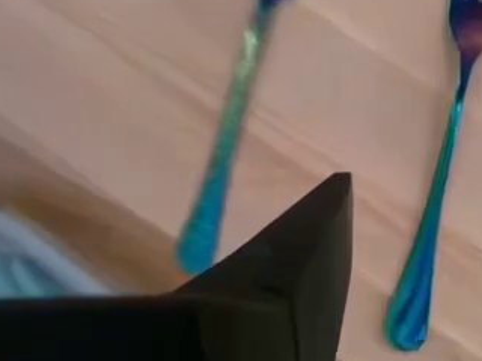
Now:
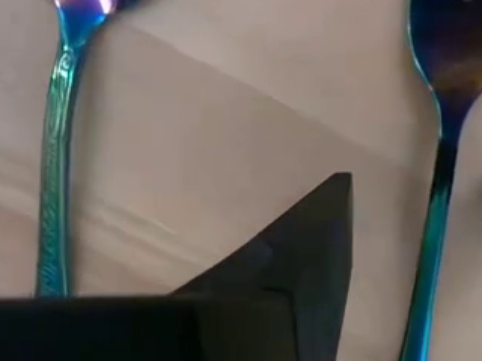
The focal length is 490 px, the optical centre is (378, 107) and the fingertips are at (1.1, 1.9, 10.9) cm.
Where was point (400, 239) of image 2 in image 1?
[430, 133]
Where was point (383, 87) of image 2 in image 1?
[432, 47]
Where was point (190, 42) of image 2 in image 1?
[331, 15]
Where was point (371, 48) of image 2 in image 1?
[427, 26]
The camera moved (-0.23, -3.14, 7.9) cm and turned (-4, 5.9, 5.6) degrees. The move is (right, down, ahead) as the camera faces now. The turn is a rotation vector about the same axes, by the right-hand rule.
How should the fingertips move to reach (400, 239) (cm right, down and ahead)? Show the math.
Same point in image 1: (430, 133)
Lens distortion: small
Corrected for the turn = (430, 133) rotated by (4, -5.9, -5.6) degrees = (380, 96)
Disparity in y = 96 − 239 = -143 px
Pixels from centre = 96 − 107 = -11 px
Depth = (focal length × move down − pixels from centre × move ahead) / disparity = (490 × (-3.14) − (-11) × 7.9) / (-143) = (-1538.6 − (-86.9)) / (-143) = -1451.7 / (-143) = 10.2 cm
Right of the camera = (x − centre x) × depth / focal length = (400 − 378) × 10.2 / 490 = 0.5 cm
Down from the camera = (y − centre y) × depth / focal length = (239 − 107) × 10.2 / 490 = 2.7 cm
Offset = (right, down, depth) − fingertips = (0.5, 2.7, 10.2) − (1.1, 1.9, 10.9) = (-0.6, 0.8, -0.7) cm
Between the fingers? yes
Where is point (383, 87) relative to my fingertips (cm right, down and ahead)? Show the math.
Same point in image 1: (432, 47)
Lens distortion: small
Corrected for the turn = (432, 47) rotated by (4, -5.9, -5.6) degrees = (374, 10)
Disparity in y = 10 − 87 = -77 px
Pixels from centre = 10 − 107 = -97 px
Depth = (focal length × move down − pixels from centre × move ahead) / disparity = (490 × (-3.14) − (-97) × 7.9) / (-77) = (-1538.6 − (-766.3)) / (-77) = -772.3 / (-77) = 10.0 cm
Right of the camera = (x − centre x) × depth / focal length = (383 − 378) × 10.0 / 490 = 0.1 cm
Down from the camera = (y − centre y) × depth / focal length = (87 − 107) × 10.0 / 490 = -0.4 cm
Offset = (right, down, depth) − fingertips = (0.1, -0.4, 10.0) − (1.1, 1.9, 10.9) = (-1.0, -2.3, -0.9) cm
Between the fingers? no
